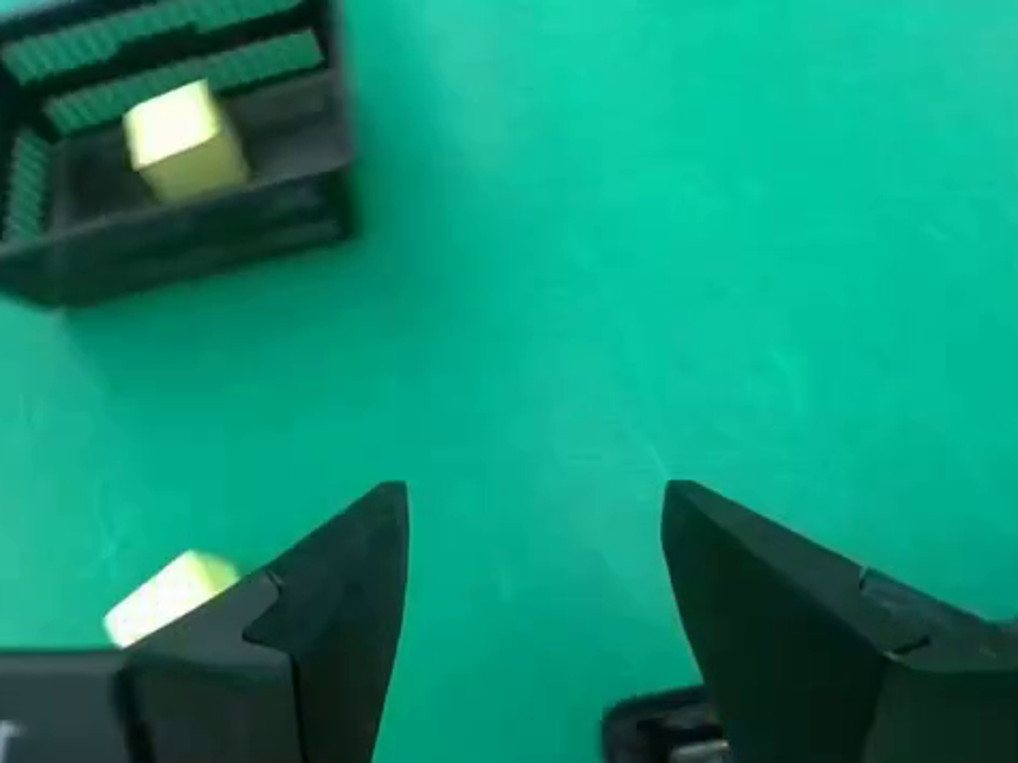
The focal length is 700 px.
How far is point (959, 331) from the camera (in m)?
0.211
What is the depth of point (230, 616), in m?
0.064
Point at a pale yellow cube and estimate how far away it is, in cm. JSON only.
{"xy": [181, 136], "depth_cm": 24.8}
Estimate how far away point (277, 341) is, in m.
0.247
